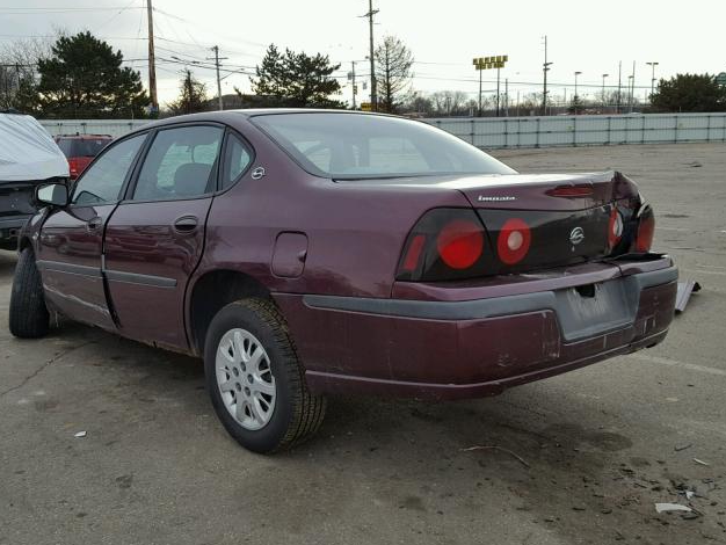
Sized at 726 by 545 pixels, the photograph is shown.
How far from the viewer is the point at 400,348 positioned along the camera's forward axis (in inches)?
99.9

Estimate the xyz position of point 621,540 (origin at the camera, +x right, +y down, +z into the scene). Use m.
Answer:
(0.92, 0.96, 2.44)

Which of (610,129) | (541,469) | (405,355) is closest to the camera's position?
(405,355)

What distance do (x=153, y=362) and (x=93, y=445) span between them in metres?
1.33

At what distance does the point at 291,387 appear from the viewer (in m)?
2.90

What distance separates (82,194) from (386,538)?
3159mm

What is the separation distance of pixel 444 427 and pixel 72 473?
176 cm

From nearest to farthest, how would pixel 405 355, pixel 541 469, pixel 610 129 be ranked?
pixel 405 355 → pixel 541 469 → pixel 610 129

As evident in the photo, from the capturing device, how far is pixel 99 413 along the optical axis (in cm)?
372

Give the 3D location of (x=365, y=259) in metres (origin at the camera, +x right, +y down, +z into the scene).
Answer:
(0.01, -0.05, 2.59)

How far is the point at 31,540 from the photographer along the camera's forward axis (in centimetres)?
252

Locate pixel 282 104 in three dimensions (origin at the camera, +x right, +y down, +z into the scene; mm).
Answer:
(-6782, -14106, 57731)

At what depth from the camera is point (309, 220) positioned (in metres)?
2.78

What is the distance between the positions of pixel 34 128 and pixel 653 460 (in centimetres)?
848

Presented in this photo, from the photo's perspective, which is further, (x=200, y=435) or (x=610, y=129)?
(x=610, y=129)

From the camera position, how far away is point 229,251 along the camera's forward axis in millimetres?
3087

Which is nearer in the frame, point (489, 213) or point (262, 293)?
point (489, 213)

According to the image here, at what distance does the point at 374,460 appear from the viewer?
10.2ft

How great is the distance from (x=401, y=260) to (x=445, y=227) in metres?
0.20

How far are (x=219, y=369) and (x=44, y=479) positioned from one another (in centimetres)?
88

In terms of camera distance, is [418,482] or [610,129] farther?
[610,129]

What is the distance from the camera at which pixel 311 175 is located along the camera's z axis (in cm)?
296

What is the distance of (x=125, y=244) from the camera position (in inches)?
148
